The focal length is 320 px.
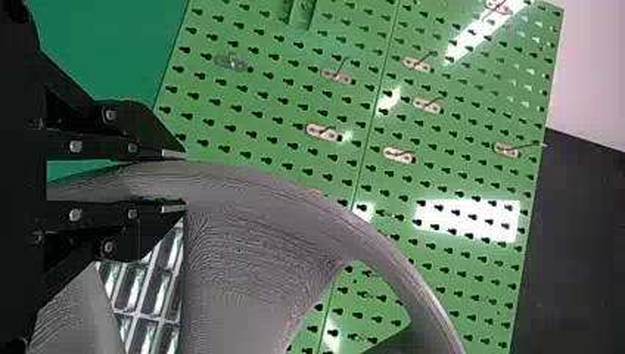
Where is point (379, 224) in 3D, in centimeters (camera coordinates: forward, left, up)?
(76.4, -16.3, -11.0)

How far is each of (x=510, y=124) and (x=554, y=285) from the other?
1.569ft

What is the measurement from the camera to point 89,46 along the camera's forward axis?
1.467ft

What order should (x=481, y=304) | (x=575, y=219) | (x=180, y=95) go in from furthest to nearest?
(x=575, y=219) > (x=481, y=304) > (x=180, y=95)

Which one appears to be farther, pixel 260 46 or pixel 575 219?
pixel 575 219

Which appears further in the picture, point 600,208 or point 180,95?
point 600,208

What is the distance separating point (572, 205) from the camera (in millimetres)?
918

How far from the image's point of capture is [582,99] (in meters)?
0.93

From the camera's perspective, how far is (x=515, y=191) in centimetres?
83.4

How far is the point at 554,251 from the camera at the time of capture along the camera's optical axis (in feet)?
2.96

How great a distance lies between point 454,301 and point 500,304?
12.9cm

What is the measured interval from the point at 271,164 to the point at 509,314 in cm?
70.8

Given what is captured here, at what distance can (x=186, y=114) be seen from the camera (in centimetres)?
71.3

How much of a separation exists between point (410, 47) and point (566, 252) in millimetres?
737

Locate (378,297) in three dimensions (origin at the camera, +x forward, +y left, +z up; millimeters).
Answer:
(757, -158, -282)

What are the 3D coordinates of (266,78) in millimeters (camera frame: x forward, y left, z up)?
(749, 108, 236)

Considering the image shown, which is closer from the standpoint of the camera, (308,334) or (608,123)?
(308,334)

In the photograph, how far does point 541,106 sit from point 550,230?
1.157 ft

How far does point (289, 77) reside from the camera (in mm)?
759

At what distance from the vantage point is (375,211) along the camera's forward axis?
765 mm

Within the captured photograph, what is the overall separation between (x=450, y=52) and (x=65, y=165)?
87.8 centimetres

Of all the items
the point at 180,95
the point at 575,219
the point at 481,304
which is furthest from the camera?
the point at 575,219

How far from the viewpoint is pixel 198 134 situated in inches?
27.87
